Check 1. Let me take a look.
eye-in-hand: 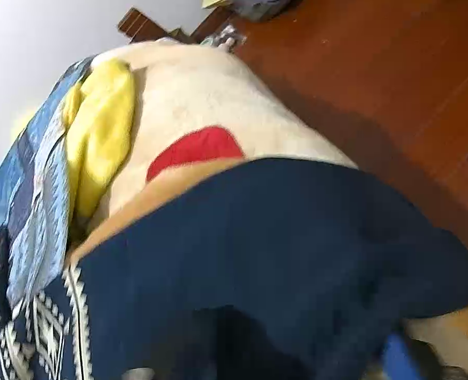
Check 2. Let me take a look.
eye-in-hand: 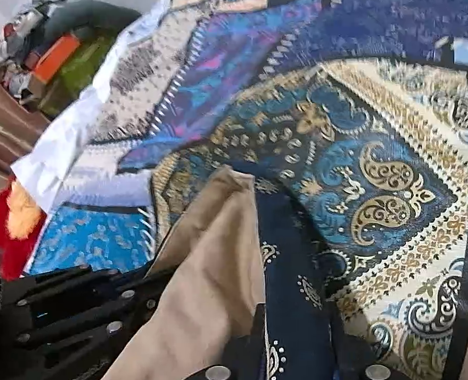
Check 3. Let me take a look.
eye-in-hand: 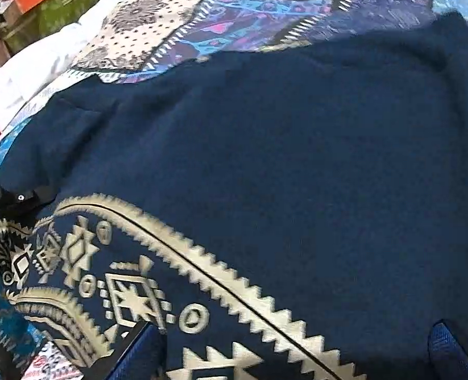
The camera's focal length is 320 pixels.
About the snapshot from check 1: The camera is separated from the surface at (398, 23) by 73.6cm.
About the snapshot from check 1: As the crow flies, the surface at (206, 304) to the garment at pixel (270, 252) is 3.2cm.
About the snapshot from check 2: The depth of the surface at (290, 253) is 11.1cm.
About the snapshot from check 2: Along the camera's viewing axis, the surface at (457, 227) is 10.5cm out.
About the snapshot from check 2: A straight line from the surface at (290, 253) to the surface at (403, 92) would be 10.3cm long.
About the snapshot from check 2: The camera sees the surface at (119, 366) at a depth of 10.4cm.
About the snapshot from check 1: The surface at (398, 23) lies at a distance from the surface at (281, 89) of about 41.2cm.
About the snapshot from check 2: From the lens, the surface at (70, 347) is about 11.5cm away.
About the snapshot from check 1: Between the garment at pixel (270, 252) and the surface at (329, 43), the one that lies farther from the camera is the surface at (329, 43).
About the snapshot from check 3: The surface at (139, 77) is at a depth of 34.1cm.
